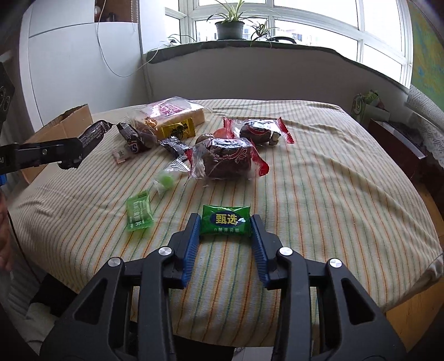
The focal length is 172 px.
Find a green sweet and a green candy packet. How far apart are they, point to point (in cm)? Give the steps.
Green sweet: pixel (166, 180), depth ≈ 15.0 cm
Green candy packet: pixel (225, 221), depth ≈ 11.8 cm
Gap across the image ≈ 6.0 cm
Depth gap = 15.0 − 11.8 = 3.2 cm
Straight-line distance = √(gap across the image² + depth gap²) = √(6.0² + 3.2²) = 6.8 cm
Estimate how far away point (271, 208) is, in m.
0.134
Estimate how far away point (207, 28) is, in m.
1.092
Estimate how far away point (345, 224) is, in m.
0.113
